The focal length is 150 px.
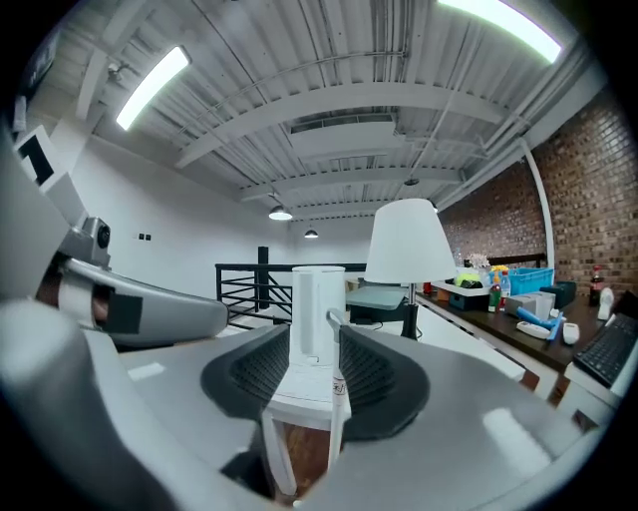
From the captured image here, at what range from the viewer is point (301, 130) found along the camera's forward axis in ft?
5.448

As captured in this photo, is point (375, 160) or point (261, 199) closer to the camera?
point (375, 160)

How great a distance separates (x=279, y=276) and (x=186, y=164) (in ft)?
13.337

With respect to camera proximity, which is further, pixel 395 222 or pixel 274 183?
pixel 274 183

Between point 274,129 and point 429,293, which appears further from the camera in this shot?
point 274,129

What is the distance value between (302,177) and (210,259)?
274.3cm

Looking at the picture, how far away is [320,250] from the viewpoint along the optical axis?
527.1cm

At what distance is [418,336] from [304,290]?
39.9 centimetres

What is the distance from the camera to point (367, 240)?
491.4 centimetres

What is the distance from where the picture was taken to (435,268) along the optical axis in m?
0.223

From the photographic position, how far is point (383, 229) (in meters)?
0.305

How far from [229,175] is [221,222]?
1.102 meters

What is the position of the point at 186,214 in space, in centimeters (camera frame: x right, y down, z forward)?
(-240.7, -69.9, 226.5)

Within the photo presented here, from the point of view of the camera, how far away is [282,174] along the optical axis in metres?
3.153

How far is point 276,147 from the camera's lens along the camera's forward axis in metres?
2.271

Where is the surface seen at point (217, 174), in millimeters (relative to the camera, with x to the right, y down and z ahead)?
(-2207, -1748, 2828)

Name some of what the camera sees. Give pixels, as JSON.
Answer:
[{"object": "broom handle", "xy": [336, 399]}]

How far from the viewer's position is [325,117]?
5.535 ft
